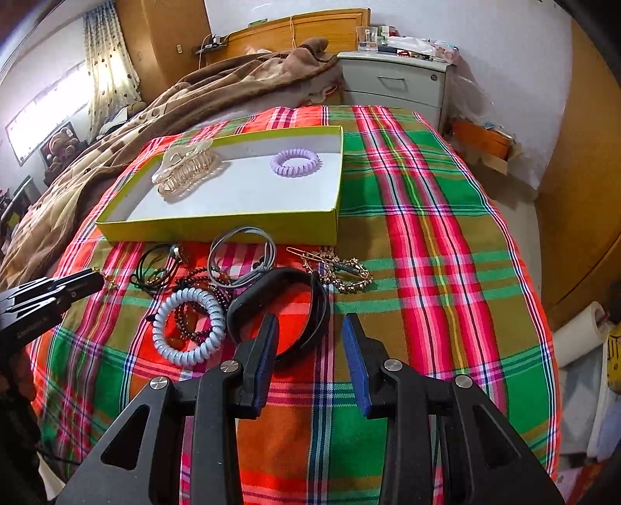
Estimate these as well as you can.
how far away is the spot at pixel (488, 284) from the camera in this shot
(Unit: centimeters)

14.0 cm

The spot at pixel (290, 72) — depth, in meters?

0.672 m

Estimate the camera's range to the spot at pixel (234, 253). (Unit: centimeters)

18.5 cm

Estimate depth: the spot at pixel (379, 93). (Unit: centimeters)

69.8 cm

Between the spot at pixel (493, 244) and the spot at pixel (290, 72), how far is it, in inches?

34.5 in

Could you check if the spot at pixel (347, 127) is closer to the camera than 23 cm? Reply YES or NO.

NO

